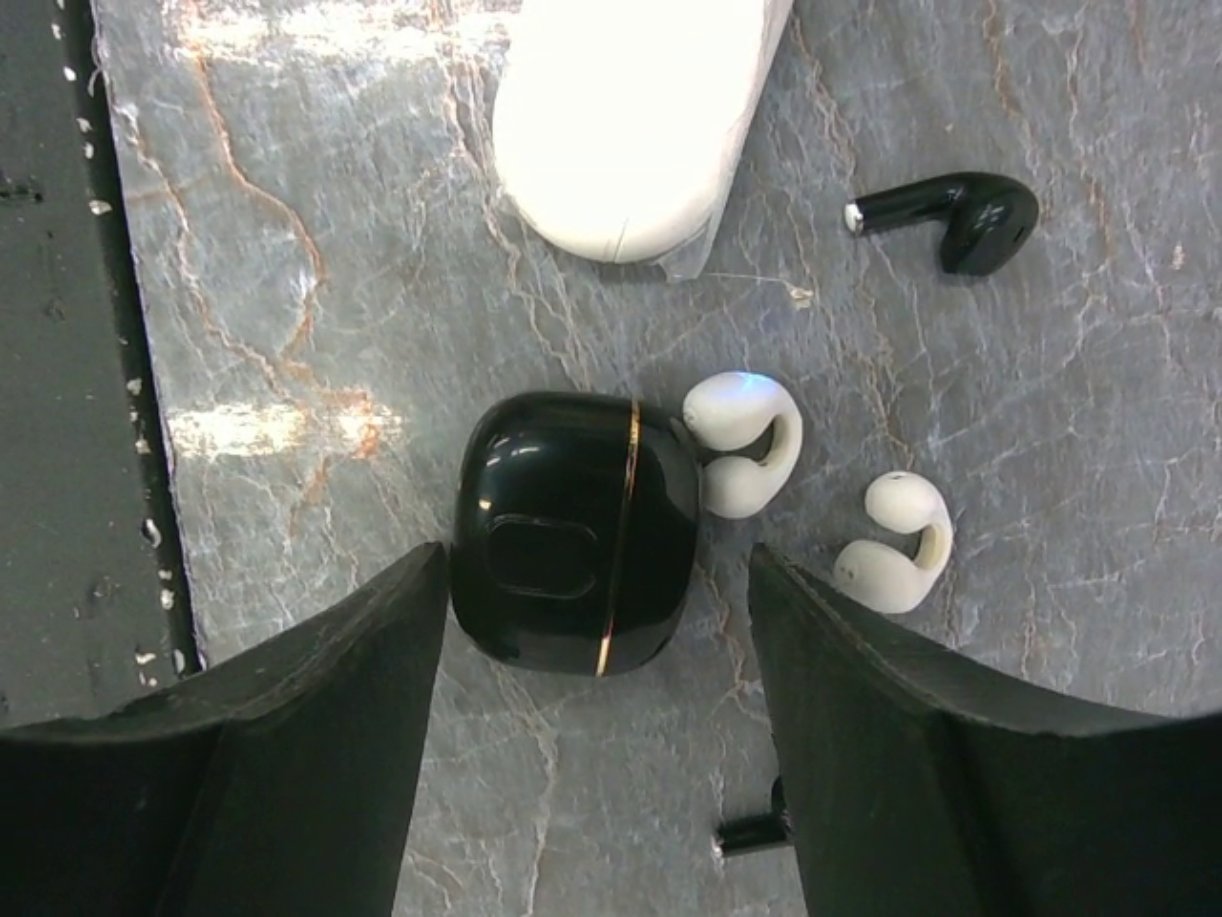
[request] the depth at the black earbud @ (990, 211)?
[reply] about 127 millimeters
[request] Tell me the distance from the viewpoint to the black charging case.
[reply] about 126 millimeters
[request] How wide is the black charging case, so I know how far to open the claw?
[reply] about 42 millimeters
